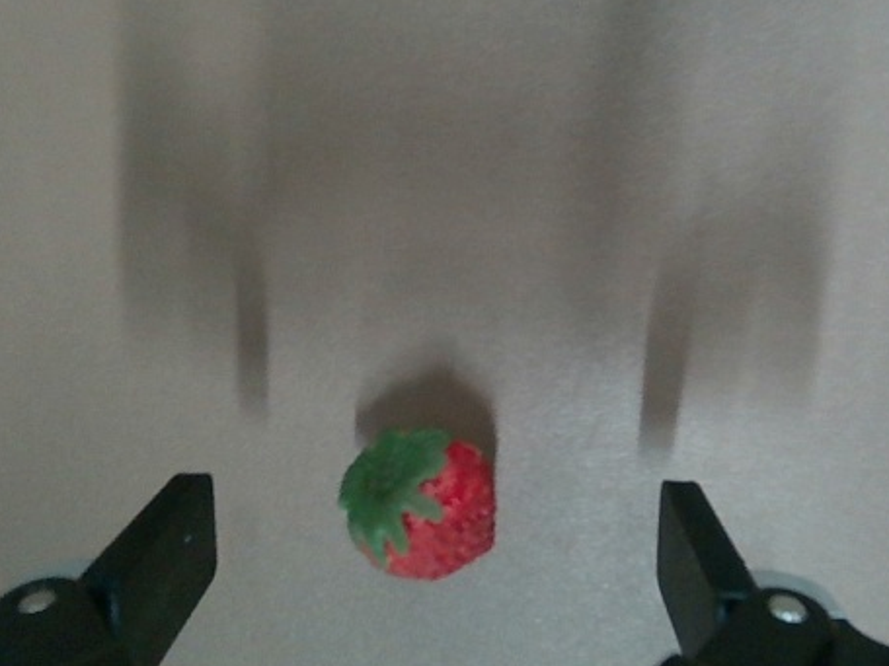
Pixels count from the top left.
Shift the hand to face the strawberry @ (418, 503): how much over and up or down?
left 0.003 meters; up 0.011 meters

